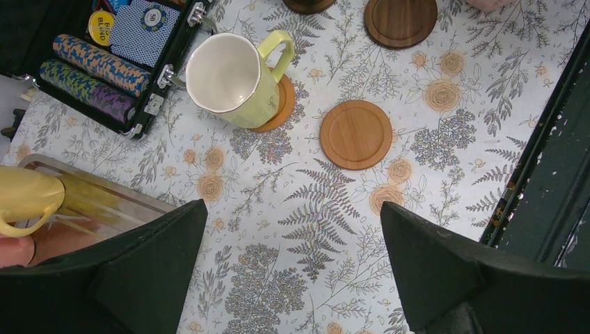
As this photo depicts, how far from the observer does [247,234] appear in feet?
1.324

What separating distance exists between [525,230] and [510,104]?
14.8 centimetres

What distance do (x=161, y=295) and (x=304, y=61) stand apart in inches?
14.37

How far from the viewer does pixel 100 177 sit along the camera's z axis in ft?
1.491

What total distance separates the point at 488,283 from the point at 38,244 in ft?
2.033

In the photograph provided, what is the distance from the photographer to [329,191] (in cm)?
38.6

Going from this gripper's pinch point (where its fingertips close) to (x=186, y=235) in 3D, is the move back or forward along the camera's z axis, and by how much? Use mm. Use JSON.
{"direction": "back", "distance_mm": 25}

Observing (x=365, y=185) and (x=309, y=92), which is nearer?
(x=365, y=185)

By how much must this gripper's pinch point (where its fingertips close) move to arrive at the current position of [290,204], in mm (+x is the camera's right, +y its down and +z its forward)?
(-6, 27, 245)

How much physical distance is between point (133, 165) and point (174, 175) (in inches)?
2.85

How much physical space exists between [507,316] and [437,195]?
12.74 inches

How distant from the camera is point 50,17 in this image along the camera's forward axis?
449mm

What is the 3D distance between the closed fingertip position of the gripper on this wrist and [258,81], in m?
0.177

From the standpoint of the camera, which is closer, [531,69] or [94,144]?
[531,69]

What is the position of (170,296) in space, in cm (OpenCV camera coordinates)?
(-4.6, 4.6, 10.9)

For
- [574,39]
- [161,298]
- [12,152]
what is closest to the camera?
[161,298]

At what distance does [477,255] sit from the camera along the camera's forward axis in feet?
0.261

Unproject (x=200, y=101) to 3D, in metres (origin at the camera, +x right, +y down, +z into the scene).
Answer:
(-0.099, -0.071, 0.307)

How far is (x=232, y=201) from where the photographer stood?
41.2 cm

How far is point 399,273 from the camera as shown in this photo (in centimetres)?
12.2

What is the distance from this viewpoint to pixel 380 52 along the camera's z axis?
1.270ft

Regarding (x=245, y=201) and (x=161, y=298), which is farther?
(x=245, y=201)

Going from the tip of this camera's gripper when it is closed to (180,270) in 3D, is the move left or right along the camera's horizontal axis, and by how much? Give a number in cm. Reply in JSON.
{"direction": "left", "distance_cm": 4.4}

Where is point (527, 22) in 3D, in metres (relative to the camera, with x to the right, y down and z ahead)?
(0.276, -0.176, 0.353)

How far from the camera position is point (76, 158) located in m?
0.474

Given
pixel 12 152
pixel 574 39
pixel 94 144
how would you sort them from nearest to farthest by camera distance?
pixel 574 39 → pixel 94 144 → pixel 12 152

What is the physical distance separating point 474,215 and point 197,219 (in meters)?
0.331
